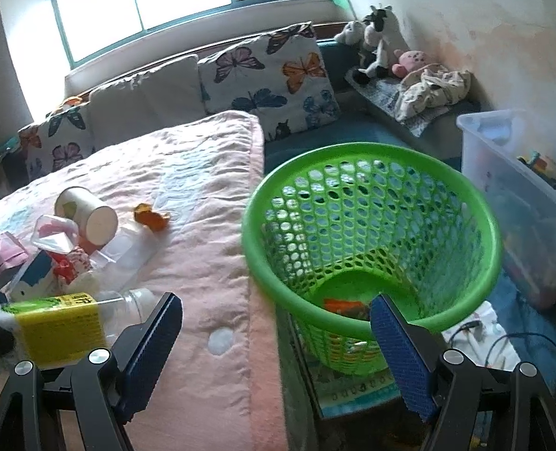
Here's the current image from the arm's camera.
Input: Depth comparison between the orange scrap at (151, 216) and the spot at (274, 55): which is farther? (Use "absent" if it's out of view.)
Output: The spot at (274, 55)
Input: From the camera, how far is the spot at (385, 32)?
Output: 98.3 centimetres
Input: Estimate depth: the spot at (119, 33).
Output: 160.1 centimetres
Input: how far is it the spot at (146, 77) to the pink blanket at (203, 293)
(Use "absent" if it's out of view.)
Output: 122.7 centimetres
